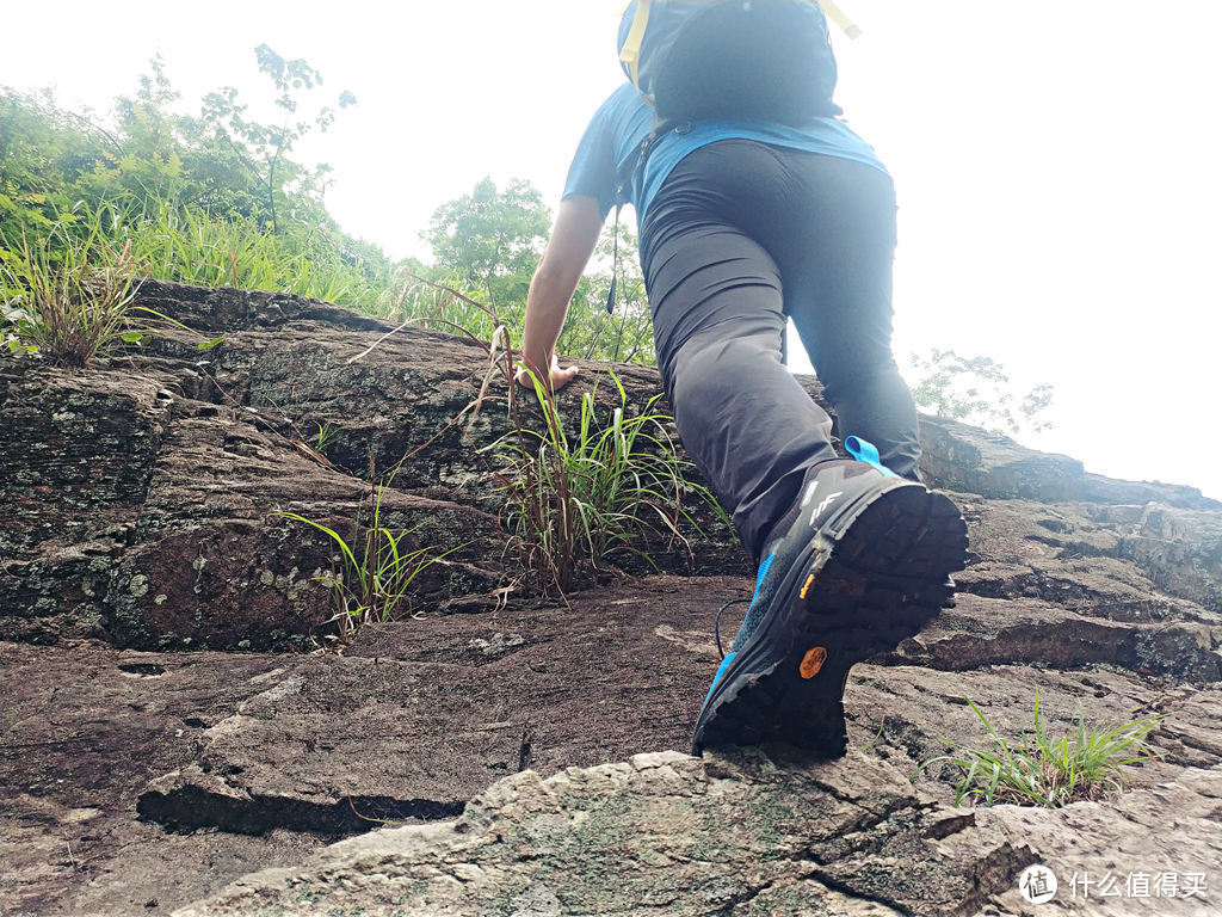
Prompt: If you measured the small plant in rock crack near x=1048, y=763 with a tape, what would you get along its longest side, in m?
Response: It measures roughly 0.324 metres.

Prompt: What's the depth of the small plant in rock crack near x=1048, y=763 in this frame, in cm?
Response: It's 116.9 centimetres away.

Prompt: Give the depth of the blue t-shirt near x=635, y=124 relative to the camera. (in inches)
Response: Approximately 53.3 inches.

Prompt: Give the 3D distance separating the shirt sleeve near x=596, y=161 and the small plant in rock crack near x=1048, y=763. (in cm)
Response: Close to 114.7 centimetres.

